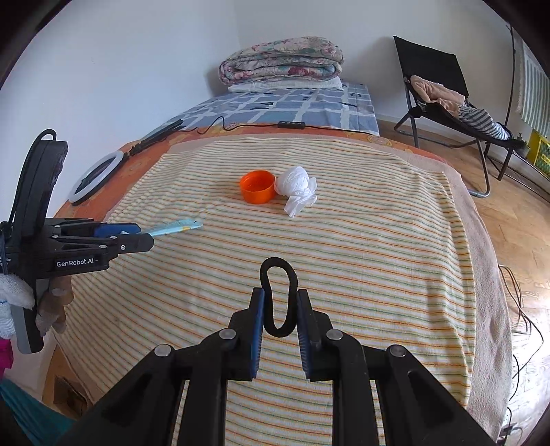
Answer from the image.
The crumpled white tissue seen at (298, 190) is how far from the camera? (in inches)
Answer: 9.5 in
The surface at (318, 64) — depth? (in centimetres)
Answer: 84.1 cm
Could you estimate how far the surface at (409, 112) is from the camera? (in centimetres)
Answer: 78.1 cm
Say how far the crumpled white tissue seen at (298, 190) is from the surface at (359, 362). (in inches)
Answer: 8.1 in
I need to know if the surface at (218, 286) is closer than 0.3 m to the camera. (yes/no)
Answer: yes
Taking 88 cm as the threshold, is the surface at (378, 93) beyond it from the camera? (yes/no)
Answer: yes
